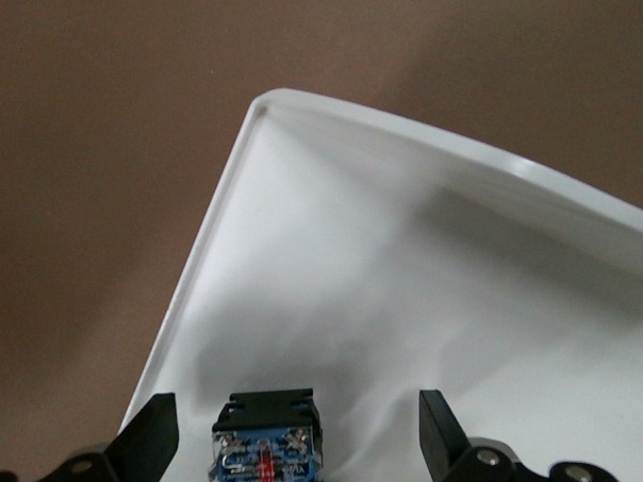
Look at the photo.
<question>Say whether the surface at x=432, y=461 sits closer to the lens than the surface at x=512, y=409 does. (yes/no)</question>
<answer>yes</answer>
<question>Depth to the button at x=266, y=455, please. (Unit: cm) A rough figure will do.</question>
<answer>Looks like 17 centimetres.</answer>
<question>If I'm looking through this camera, how far away is the surface at x=210, y=227? (Unit: cm) A rough figure will do.</question>
<answer>That's 19 centimetres.</answer>
<question>Which of the surface at x=295, y=416 and the surface at x=449, y=287 is at the greater distance from the camera?</question>
<answer>The surface at x=449, y=287 is more distant.</answer>
<question>Tell me the distance from the camera to the surface at x=39, y=345. (Unit: cm) A rough figure will do.</question>
<answer>Somewhere near 30 centimetres.</answer>
<question>is the surface at x=264, y=222 closer than 30 centimetres to the camera
(yes/no)</question>
<answer>yes</answer>
<question>How far is the surface at x=449, y=287 away from the button at x=266, y=455? (Unit: cm) A rough figure will do.</question>
<answer>Best guess: 12 centimetres.</answer>
<question>From the surface at x=295, y=416, how far is the surface at x=264, y=222? (Unit: cm) A rough figure will do.</question>
<answer>I'd say 9 centimetres.</answer>
